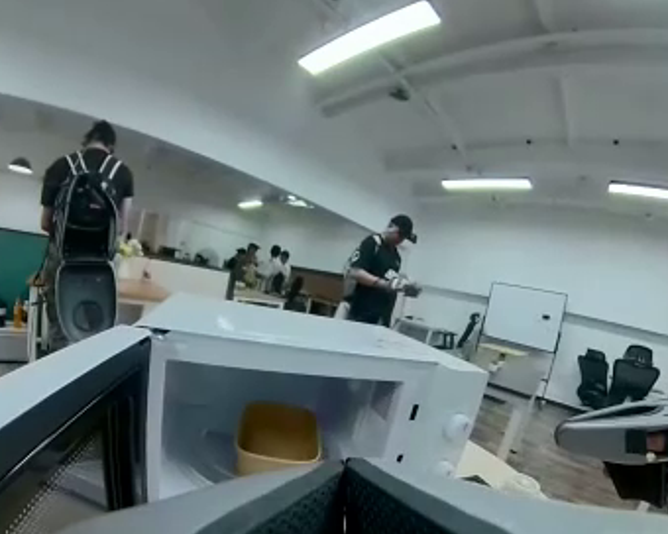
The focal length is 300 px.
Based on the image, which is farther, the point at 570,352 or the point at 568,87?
the point at 570,352

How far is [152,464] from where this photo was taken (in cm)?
24.7

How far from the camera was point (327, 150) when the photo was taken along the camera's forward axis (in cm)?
413.6

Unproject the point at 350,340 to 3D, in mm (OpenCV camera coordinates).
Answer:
(23, 102, 402)

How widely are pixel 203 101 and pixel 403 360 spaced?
3477mm

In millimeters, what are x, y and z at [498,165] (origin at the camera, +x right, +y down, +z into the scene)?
(2345, -1526, 3941)

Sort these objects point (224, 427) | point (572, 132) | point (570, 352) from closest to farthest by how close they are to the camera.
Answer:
point (224, 427) → point (572, 132) → point (570, 352)

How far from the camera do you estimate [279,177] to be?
3.656 metres

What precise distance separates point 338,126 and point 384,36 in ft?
8.031

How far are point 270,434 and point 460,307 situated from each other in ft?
16.563

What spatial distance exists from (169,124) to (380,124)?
2.717 metres

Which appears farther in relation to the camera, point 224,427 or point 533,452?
point 533,452

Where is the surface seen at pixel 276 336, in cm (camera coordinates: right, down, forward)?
(-6.7, 7.9, 33.0)

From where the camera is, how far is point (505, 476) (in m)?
0.496

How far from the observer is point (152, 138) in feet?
8.644

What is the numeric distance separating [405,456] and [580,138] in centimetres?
426.8

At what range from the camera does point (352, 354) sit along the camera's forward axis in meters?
0.328

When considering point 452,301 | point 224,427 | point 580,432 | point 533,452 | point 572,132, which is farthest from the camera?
point 452,301

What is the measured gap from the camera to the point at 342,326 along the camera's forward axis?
20.47 inches

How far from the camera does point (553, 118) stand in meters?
2.820

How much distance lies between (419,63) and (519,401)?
315.2 cm

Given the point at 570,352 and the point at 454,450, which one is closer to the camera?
the point at 454,450

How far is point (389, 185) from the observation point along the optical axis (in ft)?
16.860
